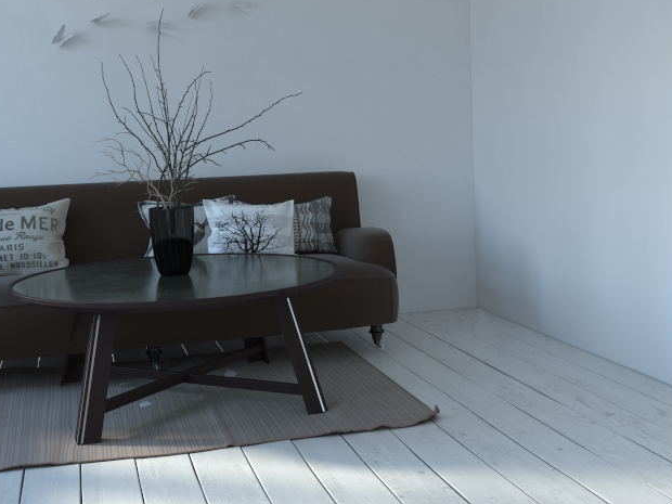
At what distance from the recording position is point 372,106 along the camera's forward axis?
5318 millimetres

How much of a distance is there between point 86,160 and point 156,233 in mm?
1381

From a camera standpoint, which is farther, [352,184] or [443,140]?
[443,140]

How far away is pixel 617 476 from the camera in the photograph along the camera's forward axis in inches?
113

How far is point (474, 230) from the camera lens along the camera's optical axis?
219 inches

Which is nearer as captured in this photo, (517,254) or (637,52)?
(637,52)

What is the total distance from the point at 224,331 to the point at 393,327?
3.91 ft

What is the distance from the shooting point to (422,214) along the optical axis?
5.47 metres

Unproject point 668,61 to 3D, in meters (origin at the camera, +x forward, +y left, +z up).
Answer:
(3.68, -1.27, 0.73)

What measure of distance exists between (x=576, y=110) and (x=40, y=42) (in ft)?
8.73

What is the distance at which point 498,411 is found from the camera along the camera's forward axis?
3566 mm

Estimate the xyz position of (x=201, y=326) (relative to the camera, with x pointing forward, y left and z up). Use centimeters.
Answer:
(420, 59, -32)

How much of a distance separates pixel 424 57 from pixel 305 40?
695mm

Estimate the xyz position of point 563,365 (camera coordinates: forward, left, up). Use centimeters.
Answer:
(419, -98, -49)

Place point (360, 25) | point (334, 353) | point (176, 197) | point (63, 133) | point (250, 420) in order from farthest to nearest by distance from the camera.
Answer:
point (360, 25)
point (63, 133)
point (334, 353)
point (176, 197)
point (250, 420)

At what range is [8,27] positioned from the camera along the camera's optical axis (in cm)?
476

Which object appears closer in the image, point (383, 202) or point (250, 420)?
point (250, 420)

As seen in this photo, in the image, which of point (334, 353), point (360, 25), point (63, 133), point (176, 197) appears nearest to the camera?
point (176, 197)

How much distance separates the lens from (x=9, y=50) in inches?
188

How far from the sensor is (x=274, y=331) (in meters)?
4.29

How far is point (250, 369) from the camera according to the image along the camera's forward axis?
4.31 m

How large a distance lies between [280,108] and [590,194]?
1762mm

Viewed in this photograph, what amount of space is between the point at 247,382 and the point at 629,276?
1.65m
